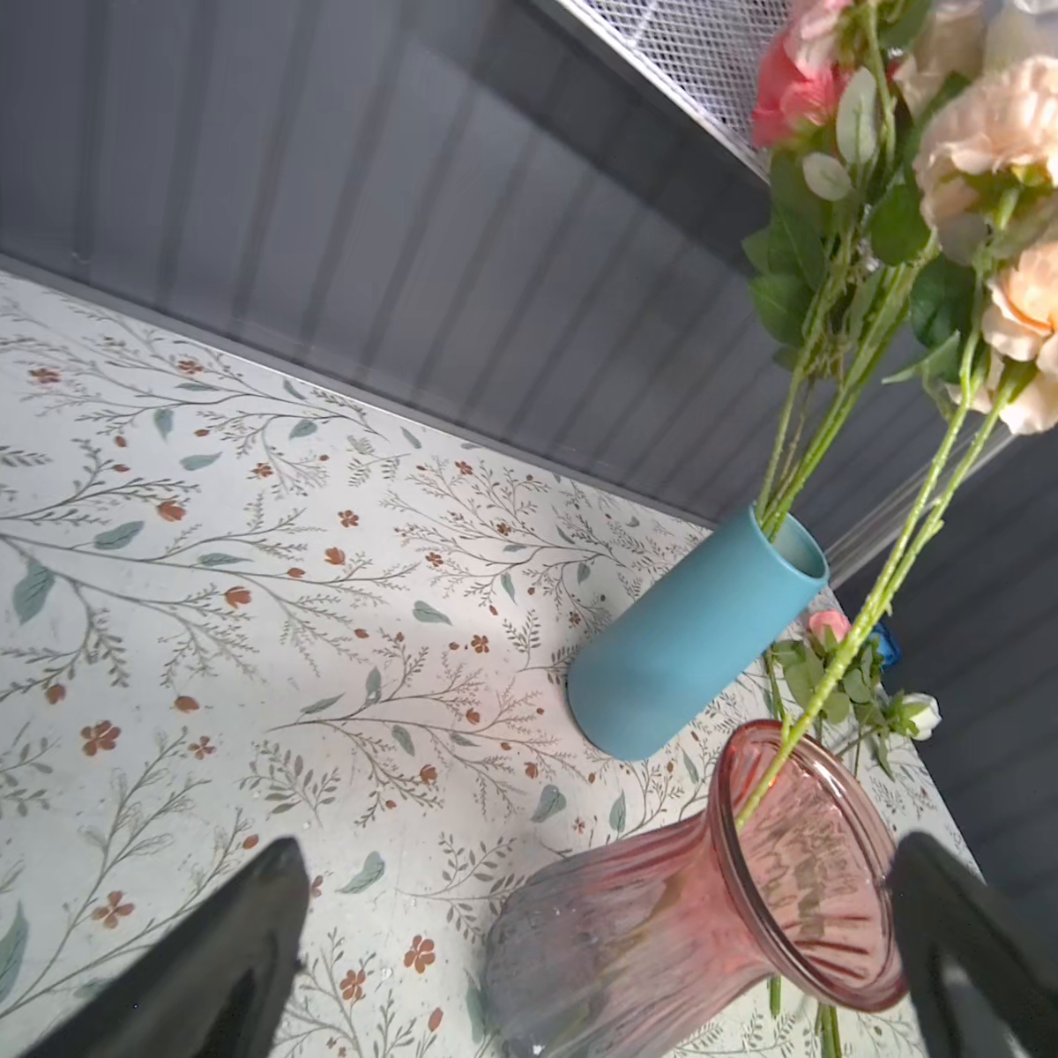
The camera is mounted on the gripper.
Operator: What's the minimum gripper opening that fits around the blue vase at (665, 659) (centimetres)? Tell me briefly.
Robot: About 8.3 centimeters.
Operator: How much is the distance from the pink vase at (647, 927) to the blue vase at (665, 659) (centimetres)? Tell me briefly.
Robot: They're about 18.1 centimeters apart.
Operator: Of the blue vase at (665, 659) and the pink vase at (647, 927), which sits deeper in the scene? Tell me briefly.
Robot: The farther one is the blue vase.
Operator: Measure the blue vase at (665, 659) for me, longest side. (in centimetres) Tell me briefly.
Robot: Roughly 22.2 centimeters.
